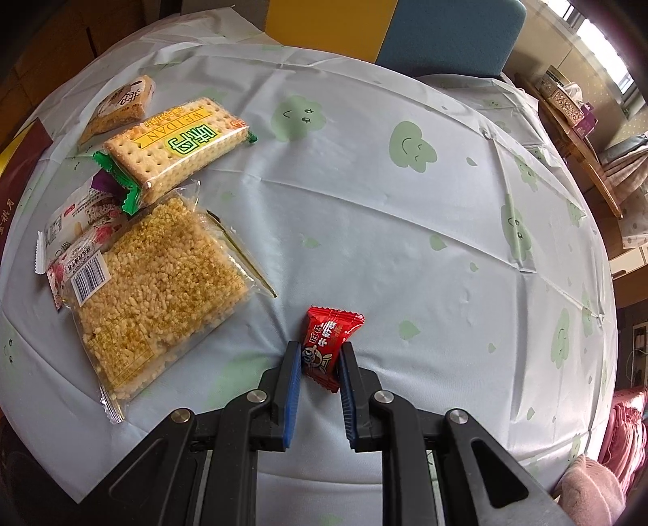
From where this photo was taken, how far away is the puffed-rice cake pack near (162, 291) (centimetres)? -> Approx. 10.0 centimetres
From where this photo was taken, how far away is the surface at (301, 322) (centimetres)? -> Approx. 12.6 centimetres
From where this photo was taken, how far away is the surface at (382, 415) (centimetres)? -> Approx. 7.0 centimetres
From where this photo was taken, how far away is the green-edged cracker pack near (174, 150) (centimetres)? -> Approx. 10.6 centimetres
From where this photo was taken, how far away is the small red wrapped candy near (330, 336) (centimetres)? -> Approx. 11.4 centimetres
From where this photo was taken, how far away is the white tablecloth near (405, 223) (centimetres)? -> Approx. 15.4 centimetres
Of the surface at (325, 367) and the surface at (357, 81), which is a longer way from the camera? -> The surface at (357, 81)
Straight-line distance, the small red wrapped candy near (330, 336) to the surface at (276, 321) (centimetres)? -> Approx. 2.9 centimetres
